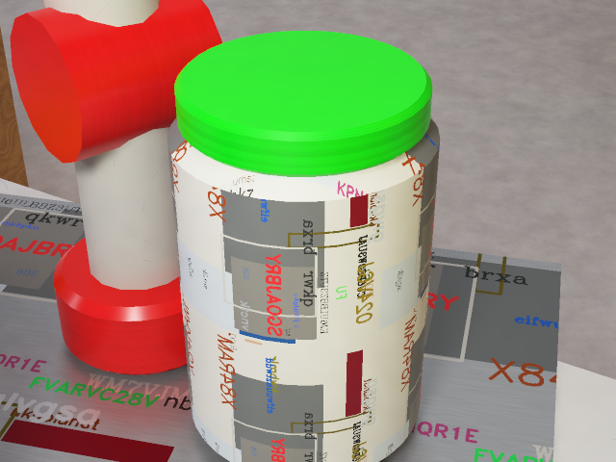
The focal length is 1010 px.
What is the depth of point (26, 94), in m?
0.377
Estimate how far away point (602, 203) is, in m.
2.018
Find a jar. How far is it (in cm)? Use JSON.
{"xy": [304, 243], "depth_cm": 30.3}
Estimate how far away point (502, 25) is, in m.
2.837
